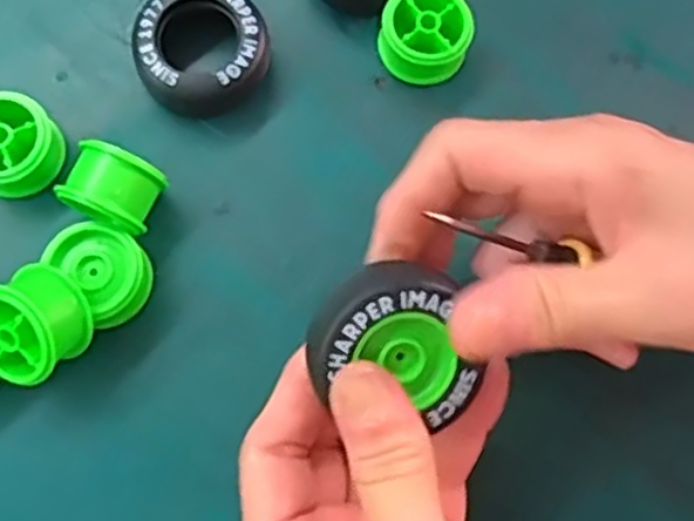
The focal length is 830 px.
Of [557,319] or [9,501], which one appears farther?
[9,501]

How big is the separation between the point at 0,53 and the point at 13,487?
0.525 ft

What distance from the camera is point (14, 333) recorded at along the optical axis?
0.264m

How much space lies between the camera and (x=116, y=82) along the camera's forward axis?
31.9cm

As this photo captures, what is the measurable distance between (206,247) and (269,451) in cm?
9.0

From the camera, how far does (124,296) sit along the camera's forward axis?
11.27 inches

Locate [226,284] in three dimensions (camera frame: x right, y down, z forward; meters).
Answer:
(-0.044, 0.008, 0.305)

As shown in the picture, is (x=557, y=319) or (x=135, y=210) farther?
(x=135, y=210)

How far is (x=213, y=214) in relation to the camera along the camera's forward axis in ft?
1.028

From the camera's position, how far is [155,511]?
29.1 cm

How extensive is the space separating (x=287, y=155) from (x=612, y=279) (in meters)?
0.143

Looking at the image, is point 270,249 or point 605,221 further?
point 270,249

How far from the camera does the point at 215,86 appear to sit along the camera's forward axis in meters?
0.300

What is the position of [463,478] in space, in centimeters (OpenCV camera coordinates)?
(3.6, 6.7, 26.7)

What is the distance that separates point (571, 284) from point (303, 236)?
118mm

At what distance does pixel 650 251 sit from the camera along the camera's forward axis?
0.717 feet

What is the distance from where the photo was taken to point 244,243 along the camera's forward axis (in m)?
0.311

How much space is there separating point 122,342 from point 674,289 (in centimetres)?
18.2

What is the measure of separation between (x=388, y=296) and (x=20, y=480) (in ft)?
0.495

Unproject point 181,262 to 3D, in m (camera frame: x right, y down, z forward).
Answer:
(-0.060, 0.000, 0.305)

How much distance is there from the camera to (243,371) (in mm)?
297
